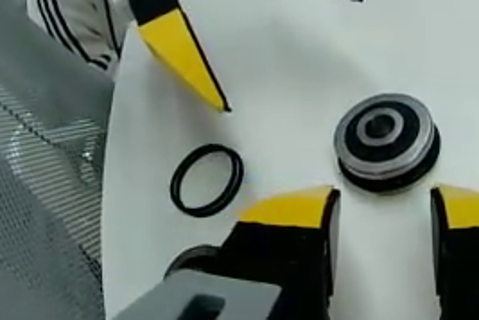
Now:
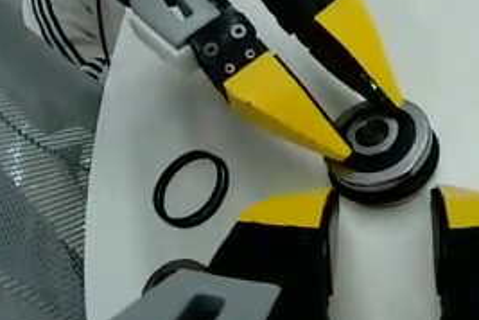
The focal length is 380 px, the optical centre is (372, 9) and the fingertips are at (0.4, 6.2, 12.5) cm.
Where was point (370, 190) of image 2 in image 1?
[376, 178]
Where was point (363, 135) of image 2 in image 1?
[370, 128]
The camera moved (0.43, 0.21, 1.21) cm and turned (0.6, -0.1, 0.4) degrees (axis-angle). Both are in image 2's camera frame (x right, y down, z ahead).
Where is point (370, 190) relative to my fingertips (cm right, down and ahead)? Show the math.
Same point in image 1: (376, 178)
Lens distortion: too large to triangulate
Depth by eye ≈ 12.3 cm
Right of the camera ≈ -0.1 cm
Down from the camera ≈ 6.3 cm
From the fingertips = (right, down, depth) - fingertips = (-0.1, 6.3, 12.3) - (0.4, 6.2, 12.5) = (-0.5, 0.1, -0.2) cm
Between the fingers? yes
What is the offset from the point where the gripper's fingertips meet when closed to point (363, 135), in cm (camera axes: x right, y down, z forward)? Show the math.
Same point in image 1: (370, 128)
Lens distortion: too large to triangulate
Depth by eye ≈ 13.6 cm
Right of the camera ≈ -0.4 cm
Down from the camera ≈ 4.7 cm
From the fingertips = (right, down, depth) - fingertips = (-0.4, 4.7, 13.6) - (0.4, 6.2, 12.5) = (-0.8, -1.5, 1.1) cm
Between the fingers? maybe
